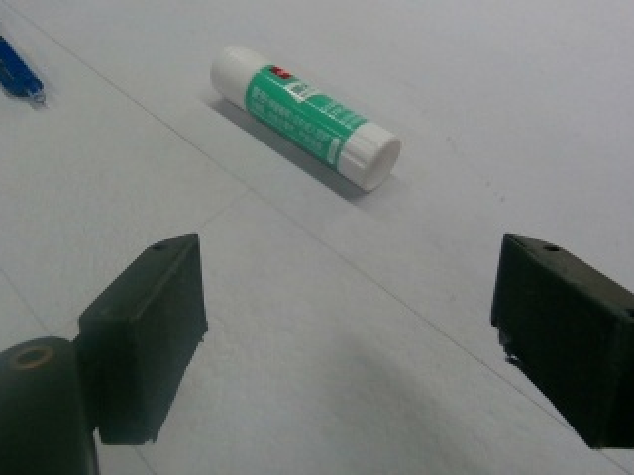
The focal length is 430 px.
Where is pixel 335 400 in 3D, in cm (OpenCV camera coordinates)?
(0.6, 5.2, 13.6)

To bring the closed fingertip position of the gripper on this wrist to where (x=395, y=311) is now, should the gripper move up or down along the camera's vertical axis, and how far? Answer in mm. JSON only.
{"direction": "down", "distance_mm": 20}

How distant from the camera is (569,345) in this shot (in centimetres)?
7.6

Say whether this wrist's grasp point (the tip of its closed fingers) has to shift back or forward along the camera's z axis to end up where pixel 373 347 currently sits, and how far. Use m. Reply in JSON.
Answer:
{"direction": "forward", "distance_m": 0.035}

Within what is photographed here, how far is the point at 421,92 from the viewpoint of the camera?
0.756ft

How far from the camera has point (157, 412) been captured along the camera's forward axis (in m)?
0.073

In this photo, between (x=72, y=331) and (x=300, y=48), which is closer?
(x=72, y=331)

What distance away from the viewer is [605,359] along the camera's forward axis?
0.069 m

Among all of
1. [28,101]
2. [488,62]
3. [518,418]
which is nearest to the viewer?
[518,418]

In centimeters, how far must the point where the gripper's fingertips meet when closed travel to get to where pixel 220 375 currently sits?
6.1

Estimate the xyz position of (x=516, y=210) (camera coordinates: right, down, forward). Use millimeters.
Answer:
(85, -11, 185)

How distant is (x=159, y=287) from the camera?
0.244 feet

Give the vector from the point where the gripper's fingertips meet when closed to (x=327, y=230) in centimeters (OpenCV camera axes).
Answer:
(-0.3, -0.9, 6.3)

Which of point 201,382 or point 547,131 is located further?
point 547,131

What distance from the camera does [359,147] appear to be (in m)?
0.171

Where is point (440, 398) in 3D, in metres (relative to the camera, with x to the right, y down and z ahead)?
(0.040, 0.052, 0.138)

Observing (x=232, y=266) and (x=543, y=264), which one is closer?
(x=543, y=264)

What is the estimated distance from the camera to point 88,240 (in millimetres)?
169

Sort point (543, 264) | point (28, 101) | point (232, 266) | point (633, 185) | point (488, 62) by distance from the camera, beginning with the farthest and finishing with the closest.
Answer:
point (488, 62)
point (28, 101)
point (633, 185)
point (232, 266)
point (543, 264)

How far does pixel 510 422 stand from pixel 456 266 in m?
0.058

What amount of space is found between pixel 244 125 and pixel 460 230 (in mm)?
112

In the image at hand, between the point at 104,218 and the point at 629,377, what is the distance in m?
0.176

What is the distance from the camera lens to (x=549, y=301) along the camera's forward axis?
81 millimetres

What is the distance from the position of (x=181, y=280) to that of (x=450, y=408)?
0.098 metres

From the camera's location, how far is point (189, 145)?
20.1 centimetres

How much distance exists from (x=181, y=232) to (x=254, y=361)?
2.44 inches
